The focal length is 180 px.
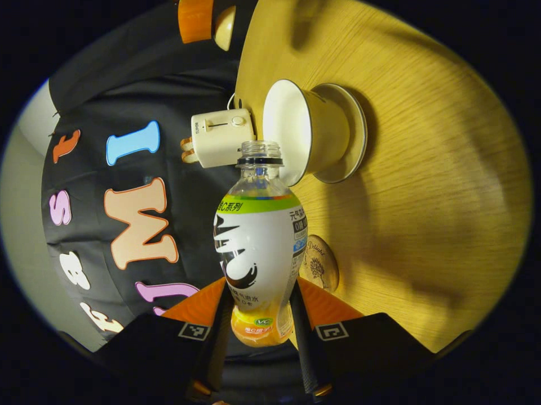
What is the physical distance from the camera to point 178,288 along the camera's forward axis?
1.979 ft

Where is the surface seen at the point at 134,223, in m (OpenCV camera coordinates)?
(-0.542, 0.094, 0.568)

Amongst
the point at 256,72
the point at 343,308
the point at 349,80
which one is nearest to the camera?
the point at 343,308

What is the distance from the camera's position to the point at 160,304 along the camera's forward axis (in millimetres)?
571

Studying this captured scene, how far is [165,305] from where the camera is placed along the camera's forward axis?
1.895 ft

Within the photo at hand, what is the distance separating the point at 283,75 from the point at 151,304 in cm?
99.7

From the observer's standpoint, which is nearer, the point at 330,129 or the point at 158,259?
the point at 330,129

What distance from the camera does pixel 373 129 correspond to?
0.357ft

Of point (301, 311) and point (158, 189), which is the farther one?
point (158, 189)

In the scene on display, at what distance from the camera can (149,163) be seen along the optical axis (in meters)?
0.596

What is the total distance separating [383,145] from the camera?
0.106m

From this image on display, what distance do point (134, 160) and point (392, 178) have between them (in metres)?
0.820

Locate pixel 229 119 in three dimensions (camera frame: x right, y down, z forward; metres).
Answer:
(-0.097, -0.230, 0.388)

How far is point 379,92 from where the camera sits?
0.088 metres

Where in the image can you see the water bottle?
(258,247)

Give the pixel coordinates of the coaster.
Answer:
(320, 264)

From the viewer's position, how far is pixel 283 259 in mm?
88

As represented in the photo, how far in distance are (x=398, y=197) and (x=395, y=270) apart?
0.067m

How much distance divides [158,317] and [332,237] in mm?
187
